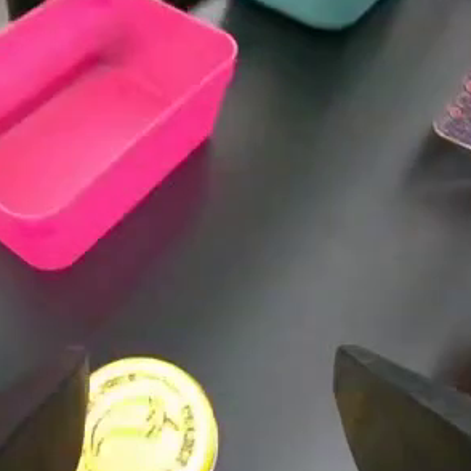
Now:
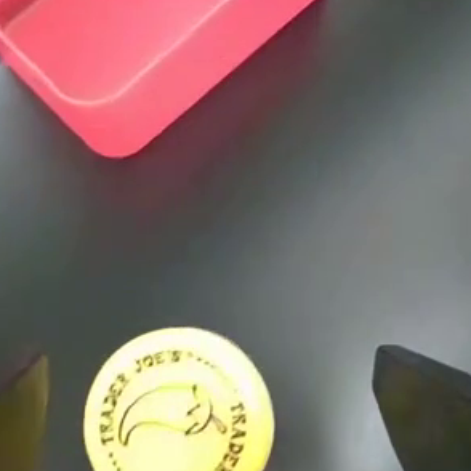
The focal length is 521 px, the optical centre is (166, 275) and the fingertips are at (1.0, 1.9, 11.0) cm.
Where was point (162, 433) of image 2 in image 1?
[127, 439]
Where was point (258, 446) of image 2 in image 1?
[207, 441]
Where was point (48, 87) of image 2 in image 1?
out of view
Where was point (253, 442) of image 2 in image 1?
[202, 438]
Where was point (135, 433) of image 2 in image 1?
[104, 443]
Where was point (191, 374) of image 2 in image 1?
[146, 388]
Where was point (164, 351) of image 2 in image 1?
[121, 375]
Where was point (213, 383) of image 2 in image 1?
[165, 393]
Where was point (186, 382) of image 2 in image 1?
[142, 396]
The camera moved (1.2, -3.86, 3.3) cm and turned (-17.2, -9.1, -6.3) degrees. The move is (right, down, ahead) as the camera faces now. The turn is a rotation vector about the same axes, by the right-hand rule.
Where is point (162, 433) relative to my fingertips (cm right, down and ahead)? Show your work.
Match in image 1: (127, 439)
Lens distortion: small
Without the rotation = (127, 439) rotated by (17.2, 9.1, 6.3) degrees = (202, 277)
Disparity in y = 277 − 433 = -156 px
Pixels from centre = 277 − 275 = 2 px
Depth = (focal length × move down − pixels from centre × move ahead) ÷ disparity = (521 × (-3.86) − 2 × 3.3) ÷ (-156) = (-2011.06 − 6.6) ÷ (-156) = -2017.66 ÷ (-156) = 12.9 cm
Right of the camera = (x − centre x) × depth ÷ focal length = (162 − 166) × 12.9 ÷ 521 = -0.1 cm
Down from the camera = (y − centre y) × depth ÷ focal length = (433 − 275) × 12.9 ÷ 521 = 3.9 cm
Offset = (right, down, depth) − fingertips = (-0.1, 3.9, 12.9) − (1.0, 1.9, 11.0) = (-1.1, 2.0, 1.9) cm
If I closed now, would that point be between the fingertips? no
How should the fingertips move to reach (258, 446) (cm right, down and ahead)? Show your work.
Match in image 1: (207, 441)
Lens distortion: small
Without the rotation = (207, 441) rotated by (17.2, 9.1, 6.3) degrees = (279, 289)
Disparity in y = 289 − 446 = -157 px
Pixels from centre = 289 − 275 = 14 px
Depth = (focal length × move down − pixels from centre × move ahead) ÷ disparity = (521 × (-3.86) − 14 × 3.3) ÷ (-157) = (-2011.06 − 46.2) ÷ (-157) = -2057.26 ÷ (-157) = 13.1 cm
Right of the camera = (x − centre x) × depth ÷ focal length = (258 − 166) × 13.1 ÷ 521 = 2.3 cm
Down from the camera = (y − centre y) × depth ÷ focal length = (446 − 275) × 13.1 ÷ 521 = 4.3 cm
Offset = (right, down, depth) − fingertips = (2.3, 4.3, 13.1) − (1.0, 1.9, 11.0) = (1.3, 2.4, 2.1) cm
If I closed now, would that point be between the fingertips? no
